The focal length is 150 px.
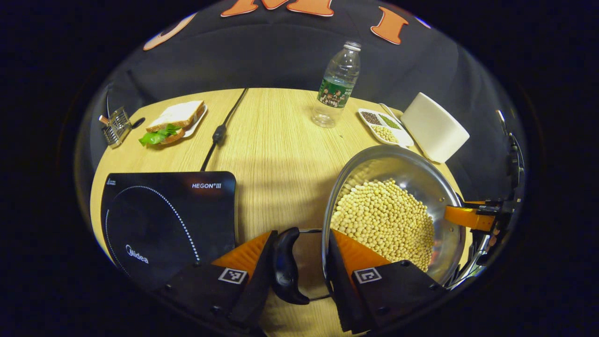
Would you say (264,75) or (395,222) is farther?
(264,75)

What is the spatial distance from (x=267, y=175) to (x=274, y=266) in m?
0.127

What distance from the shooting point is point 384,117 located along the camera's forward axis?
0.348m

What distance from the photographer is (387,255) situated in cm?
13.2

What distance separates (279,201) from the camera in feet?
0.557

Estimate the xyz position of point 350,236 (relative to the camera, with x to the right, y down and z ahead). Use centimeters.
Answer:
(6.0, 8.8, 14.9)

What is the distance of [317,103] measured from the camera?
0.842 feet

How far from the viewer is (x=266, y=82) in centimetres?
41.8

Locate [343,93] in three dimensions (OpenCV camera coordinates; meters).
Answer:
(0.076, -0.150, 0.217)

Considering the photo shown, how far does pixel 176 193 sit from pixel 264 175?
4.42 inches

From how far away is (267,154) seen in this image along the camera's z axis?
211 mm

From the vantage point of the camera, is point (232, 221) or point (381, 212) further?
point (381, 212)

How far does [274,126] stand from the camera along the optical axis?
25.5 centimetres

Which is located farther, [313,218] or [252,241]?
[313,218]

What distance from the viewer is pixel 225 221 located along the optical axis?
106mm

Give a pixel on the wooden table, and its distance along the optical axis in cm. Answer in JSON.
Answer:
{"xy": [281, 141], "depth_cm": 23.3}

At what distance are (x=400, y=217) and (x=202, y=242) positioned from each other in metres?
0.242

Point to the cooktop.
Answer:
(163, 220)

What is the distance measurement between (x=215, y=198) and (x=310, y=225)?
107 mm
